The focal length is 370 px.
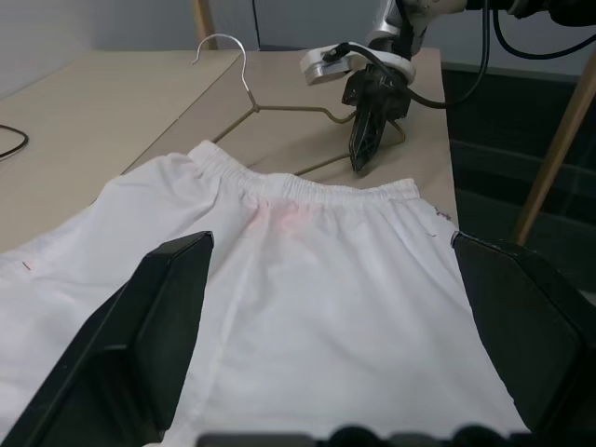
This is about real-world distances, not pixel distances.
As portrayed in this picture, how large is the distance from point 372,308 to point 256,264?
0.336 ft

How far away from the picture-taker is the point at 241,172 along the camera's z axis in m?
0.395

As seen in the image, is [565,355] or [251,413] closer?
[565,355]

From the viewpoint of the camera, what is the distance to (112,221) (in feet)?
1.135

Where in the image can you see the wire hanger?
(288,110)

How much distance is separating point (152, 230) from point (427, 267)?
244 millimetres

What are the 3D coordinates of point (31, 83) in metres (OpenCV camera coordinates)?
(-0.543, -0.288, 0.743)

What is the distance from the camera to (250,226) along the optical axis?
0.342 meters

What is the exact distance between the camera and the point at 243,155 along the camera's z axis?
47.2 centimetres

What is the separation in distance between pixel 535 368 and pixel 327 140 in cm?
42.6

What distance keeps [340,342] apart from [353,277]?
5.7 cm

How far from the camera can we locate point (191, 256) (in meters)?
0.087

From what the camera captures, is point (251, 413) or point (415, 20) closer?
point (251, 413)

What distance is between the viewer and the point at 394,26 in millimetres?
386

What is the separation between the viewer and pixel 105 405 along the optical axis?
0.061 m

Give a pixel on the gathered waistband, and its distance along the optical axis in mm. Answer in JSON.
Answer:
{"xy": [298, 192], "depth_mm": 359}

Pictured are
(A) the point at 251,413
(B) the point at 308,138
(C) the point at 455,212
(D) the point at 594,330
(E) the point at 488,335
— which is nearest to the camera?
(D) the point at 594,330

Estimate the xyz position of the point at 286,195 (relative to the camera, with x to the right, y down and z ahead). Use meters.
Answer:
(-0.011, -0.028, 0.360)

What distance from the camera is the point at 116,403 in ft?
0.205
